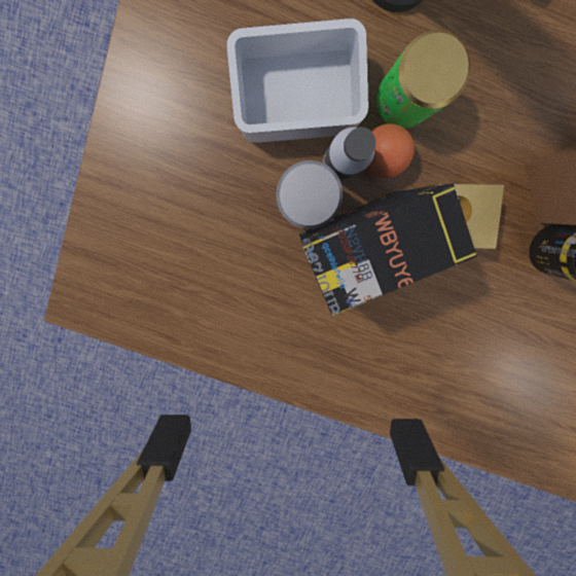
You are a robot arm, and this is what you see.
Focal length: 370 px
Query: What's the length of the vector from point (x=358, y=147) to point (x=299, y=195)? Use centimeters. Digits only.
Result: 8.1
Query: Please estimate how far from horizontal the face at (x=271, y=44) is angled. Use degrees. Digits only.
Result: 90
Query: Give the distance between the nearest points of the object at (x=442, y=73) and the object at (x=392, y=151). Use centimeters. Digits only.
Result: 0.5
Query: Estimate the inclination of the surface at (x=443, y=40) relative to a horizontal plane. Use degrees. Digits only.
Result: 0
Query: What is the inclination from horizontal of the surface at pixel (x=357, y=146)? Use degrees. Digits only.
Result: 0
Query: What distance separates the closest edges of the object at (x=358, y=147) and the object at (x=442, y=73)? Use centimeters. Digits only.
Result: 5.2
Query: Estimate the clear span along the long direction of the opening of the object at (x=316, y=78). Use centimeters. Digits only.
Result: 13.8
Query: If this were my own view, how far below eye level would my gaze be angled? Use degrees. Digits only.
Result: 78
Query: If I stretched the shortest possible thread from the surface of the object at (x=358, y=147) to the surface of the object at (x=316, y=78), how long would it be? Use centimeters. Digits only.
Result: 1.0
